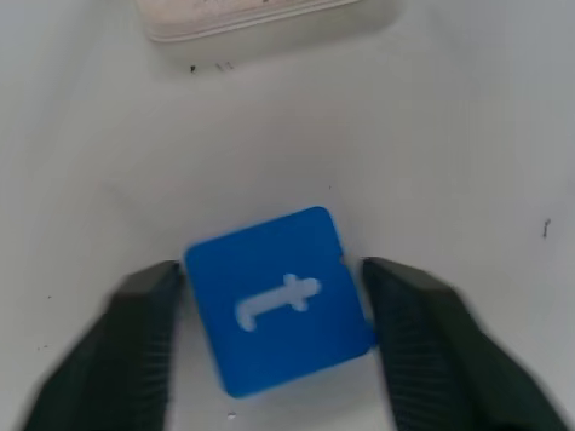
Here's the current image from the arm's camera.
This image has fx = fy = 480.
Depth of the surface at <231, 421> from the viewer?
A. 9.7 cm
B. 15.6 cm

A. 9.7 cm

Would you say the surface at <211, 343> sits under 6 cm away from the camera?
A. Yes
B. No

B. No

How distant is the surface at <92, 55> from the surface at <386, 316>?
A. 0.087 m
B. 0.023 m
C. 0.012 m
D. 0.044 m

A. 0.087 m

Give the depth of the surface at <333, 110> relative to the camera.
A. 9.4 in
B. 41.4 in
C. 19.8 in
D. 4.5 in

D. 4.5 in

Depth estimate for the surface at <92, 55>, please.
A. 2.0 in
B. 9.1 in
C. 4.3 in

C. 4.3 in

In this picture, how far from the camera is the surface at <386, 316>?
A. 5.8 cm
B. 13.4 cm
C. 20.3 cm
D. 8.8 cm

D. 8.8 cm

